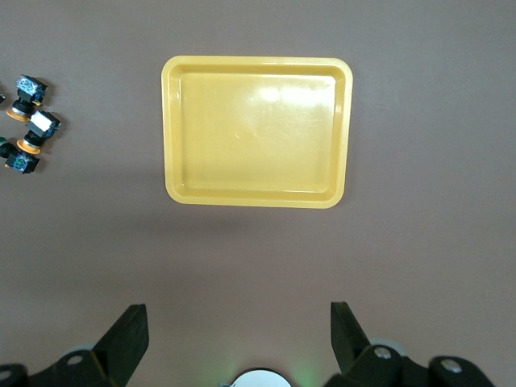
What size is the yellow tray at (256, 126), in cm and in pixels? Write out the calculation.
True size ≈ 33.0 cm
Edges: (163, 130), (347, 133)
Apparent size = √((347 − 163)² + (133 − 130)²) = 184 px
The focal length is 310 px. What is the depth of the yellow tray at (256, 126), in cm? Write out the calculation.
Depth = focal length × true size / apparent size = 310 × 33.0 / 184 = 55.6 cm
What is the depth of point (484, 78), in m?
0.539
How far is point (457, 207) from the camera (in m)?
0.590
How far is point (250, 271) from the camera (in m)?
0.641
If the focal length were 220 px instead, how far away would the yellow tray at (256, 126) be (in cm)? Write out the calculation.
Depth = focal length × true size / apparent size = 220 × 33.0 / 184 = 39.5 cm
